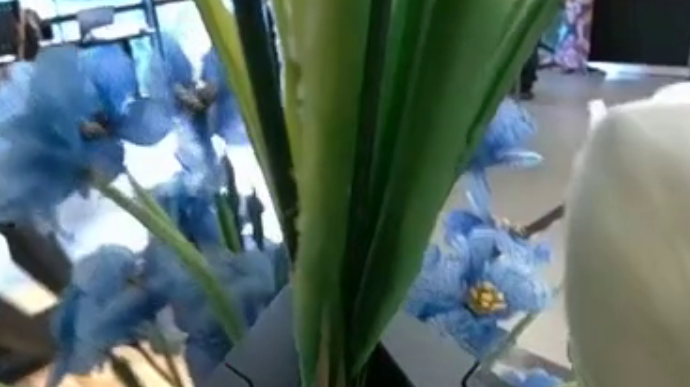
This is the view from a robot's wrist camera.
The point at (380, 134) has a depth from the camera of 7.1 cm.
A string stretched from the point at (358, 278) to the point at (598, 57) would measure 501.1 cm.
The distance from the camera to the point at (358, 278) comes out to 7.6 cm.
